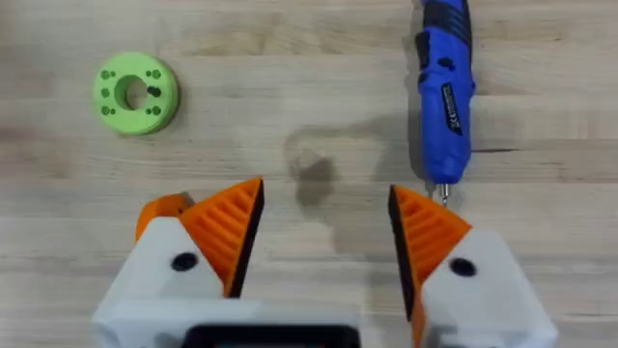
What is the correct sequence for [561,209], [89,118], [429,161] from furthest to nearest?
[89,118], [561,209], [429,161]

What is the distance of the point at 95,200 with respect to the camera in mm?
408

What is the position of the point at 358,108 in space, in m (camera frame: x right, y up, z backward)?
(0.049, 0.066, -0.384)

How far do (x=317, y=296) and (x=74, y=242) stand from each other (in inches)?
11.40

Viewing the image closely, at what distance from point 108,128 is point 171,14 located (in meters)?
0.148

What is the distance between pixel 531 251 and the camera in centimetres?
37.8

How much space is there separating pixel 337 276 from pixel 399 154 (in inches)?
5.98

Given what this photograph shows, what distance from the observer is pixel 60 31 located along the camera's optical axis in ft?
1.323

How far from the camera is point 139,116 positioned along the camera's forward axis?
37.9cm

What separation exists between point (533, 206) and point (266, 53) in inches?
13.02

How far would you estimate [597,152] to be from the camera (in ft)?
1.210

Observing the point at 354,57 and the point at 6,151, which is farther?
the point at 6,151

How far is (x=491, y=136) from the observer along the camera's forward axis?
37.6cm

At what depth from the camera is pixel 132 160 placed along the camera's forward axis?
0.403 m

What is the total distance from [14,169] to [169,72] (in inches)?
8.74

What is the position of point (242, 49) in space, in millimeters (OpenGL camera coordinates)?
(-78, 132, -390)

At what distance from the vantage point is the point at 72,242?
41.3 centimetres

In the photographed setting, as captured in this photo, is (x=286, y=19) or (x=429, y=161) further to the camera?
(x=286, y=19)

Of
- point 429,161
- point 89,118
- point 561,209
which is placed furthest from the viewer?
point 89,118

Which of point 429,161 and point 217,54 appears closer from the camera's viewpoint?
point 429,161

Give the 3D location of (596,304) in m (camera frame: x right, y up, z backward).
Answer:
(0.301, -0.145, -0.375)

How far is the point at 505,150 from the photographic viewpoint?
37.5 centimetres

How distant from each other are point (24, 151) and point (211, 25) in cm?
26.4
